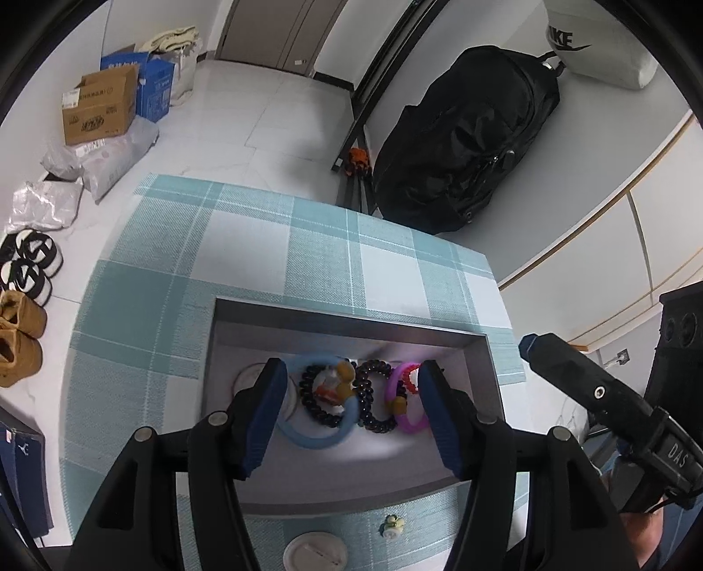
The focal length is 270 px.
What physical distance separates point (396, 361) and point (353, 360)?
0.112 ft

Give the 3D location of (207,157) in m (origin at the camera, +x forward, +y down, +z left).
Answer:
(0.798, -0.525, 0.529)

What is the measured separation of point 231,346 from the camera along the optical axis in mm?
161

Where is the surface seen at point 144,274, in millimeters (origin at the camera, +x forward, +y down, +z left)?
(154, -18, 149)

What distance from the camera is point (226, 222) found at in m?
0.209

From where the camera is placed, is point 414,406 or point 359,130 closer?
point 414,406

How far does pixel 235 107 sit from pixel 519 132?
133.9 cm

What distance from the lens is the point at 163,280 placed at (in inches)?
6.31

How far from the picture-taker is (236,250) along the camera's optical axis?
0.656 ft

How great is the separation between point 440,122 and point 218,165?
0.784 m

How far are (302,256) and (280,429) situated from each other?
0.462ft

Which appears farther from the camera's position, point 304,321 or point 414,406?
point 414,406

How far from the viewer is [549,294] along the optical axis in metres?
0.480

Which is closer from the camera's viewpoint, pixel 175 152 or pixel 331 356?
pixel 331 356

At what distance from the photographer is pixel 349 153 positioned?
39.52 inches

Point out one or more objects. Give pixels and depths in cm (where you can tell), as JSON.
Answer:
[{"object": "small yellow-white charm", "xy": [392, 525], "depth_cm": 13.6}, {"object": "light blue ring", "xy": [308, 439]}, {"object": "black backpack", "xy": [462, 154], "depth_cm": 36.2}, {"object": "white round lid", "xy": [314, 551]}, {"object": "purple ring", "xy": [411, 428]}, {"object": "teal checked tablecloth", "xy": [246, 246], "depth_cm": 20.7}]

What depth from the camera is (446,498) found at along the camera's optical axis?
0.165 meters

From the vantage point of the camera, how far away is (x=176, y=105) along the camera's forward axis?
86.8 cm
